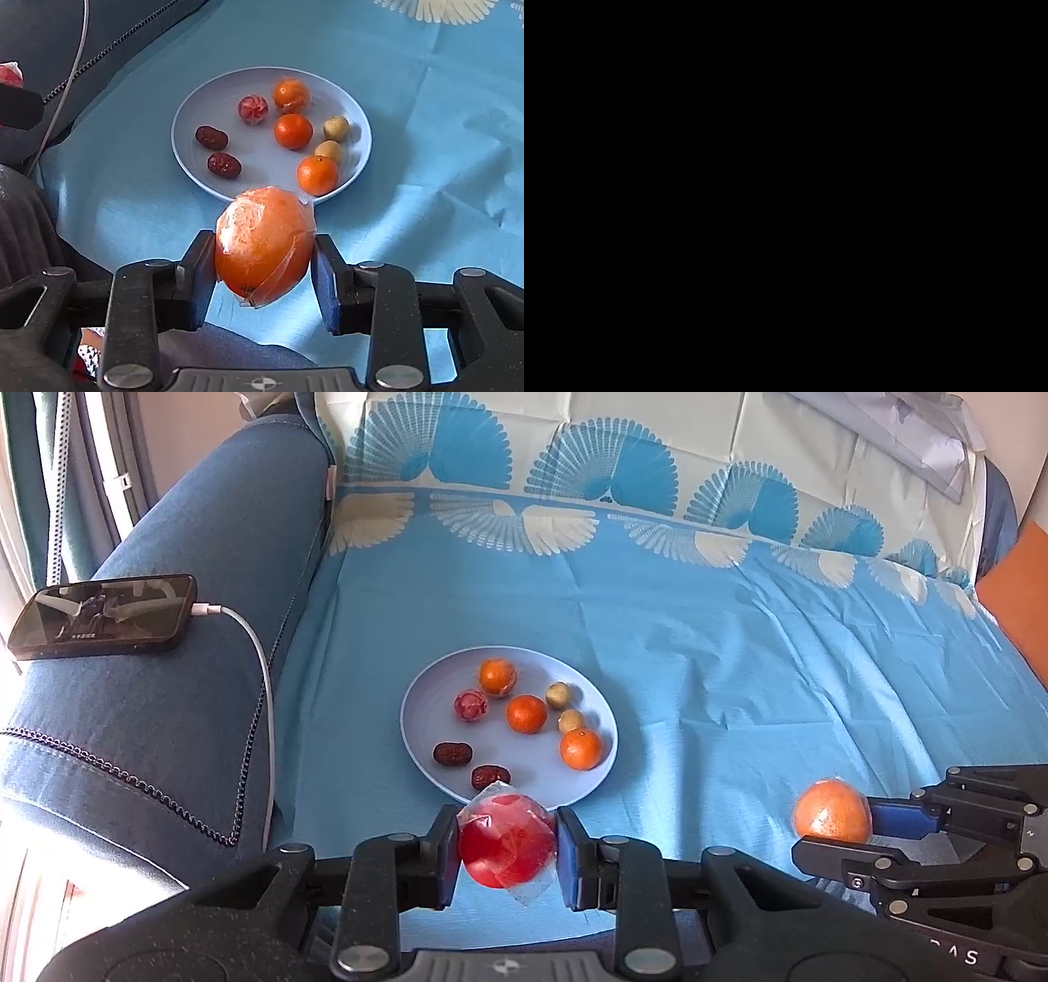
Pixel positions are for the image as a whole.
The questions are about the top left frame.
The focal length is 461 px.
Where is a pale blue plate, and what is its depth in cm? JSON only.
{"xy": [192, 148], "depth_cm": 46.0}
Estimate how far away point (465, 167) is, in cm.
45.2
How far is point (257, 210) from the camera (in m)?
0.134
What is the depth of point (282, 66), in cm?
57.1
